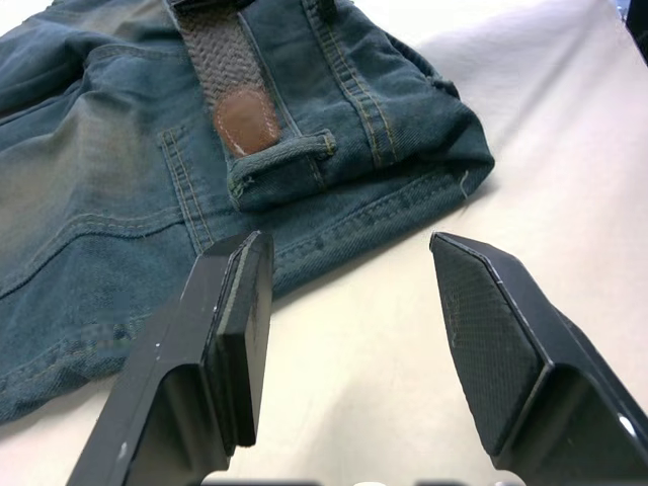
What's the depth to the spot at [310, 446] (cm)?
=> 13.6 cm
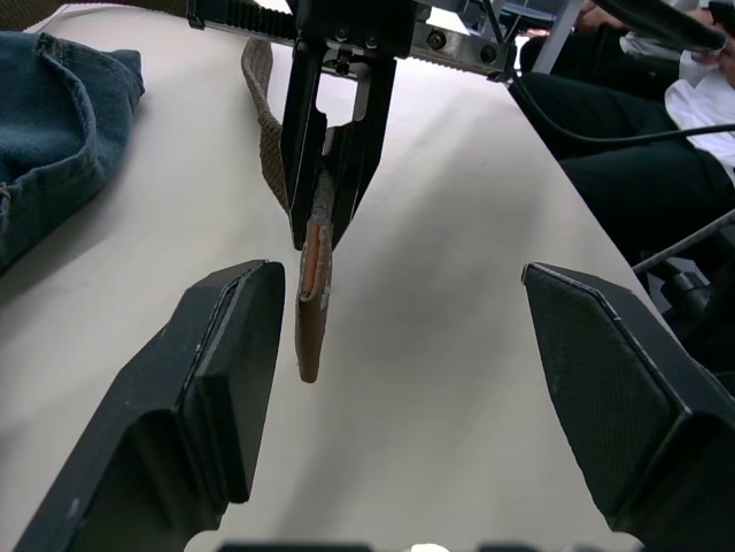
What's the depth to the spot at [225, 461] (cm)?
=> 6.2 cm
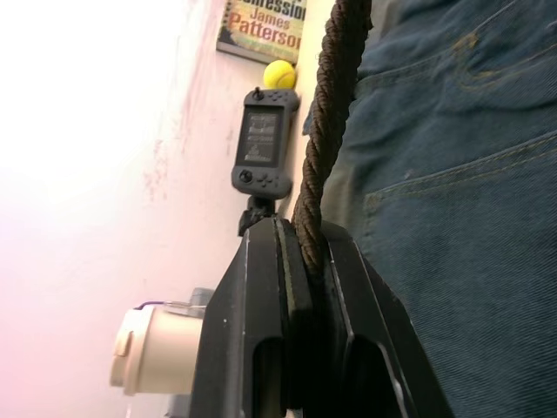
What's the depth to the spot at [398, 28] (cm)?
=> 28.2 cm
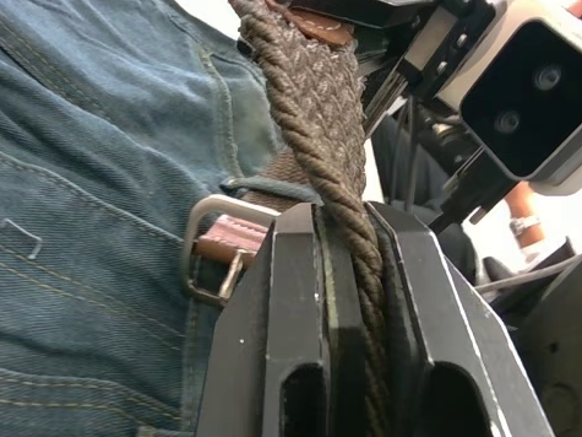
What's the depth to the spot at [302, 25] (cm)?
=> 10.3 cm
